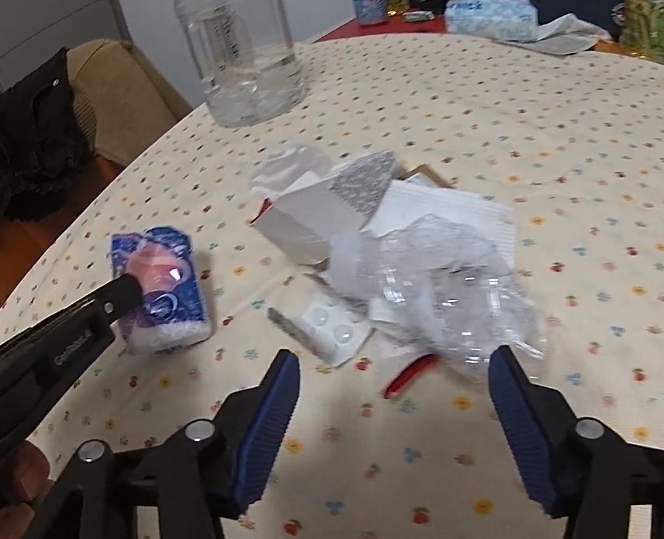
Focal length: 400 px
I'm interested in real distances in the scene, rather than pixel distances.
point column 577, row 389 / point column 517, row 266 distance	8.3 centimeters
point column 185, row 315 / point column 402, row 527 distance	15.9 centimeters
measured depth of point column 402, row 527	13.6 centimeters
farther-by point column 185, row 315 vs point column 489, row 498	8.4 centimeters
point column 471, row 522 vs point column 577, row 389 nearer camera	point column 471, row 522
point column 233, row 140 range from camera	39.7 centimeters
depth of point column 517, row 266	20.9 centimeters
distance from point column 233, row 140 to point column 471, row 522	39.4 centimeters
